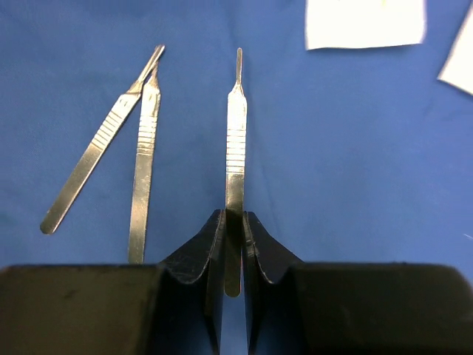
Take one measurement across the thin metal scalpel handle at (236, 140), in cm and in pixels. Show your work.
Actual size ≈ 13.5 cm
Edge pixels: (231, 296), (239, 48)
Size in pixels = √((239 - 231)² + (296 - 48)²) = 248 px
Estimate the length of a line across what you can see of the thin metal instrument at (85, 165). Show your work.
Actual size ≈ 12.5 cm
Edge pixels: (43, 232), (162, 45)
Size in pixels = √((162 - 43)² + (232 - 45)²) = 222 px
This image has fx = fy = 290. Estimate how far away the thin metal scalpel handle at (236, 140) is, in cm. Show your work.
Depth = focal length × actual size / size in pixels = 290 × 13.5 / 248 = 15.8 cm
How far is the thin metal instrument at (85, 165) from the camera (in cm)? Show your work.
Depth = focal length × actual size / size in pixels = 290 × 12.5 / 222 = 16.3 cm
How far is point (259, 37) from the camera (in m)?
0.159
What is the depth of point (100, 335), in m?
0.029
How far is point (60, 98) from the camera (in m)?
0.161
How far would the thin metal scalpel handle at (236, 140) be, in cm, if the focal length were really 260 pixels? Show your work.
Depth = focal length × actual size / size in pixels = 260 × 13.5 / 248 = 14.2 cm
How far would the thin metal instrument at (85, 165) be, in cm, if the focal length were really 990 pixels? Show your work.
Depth = focal length × actual size / size in pixels = 990 × 12.5 / 222 = 55.7 cm
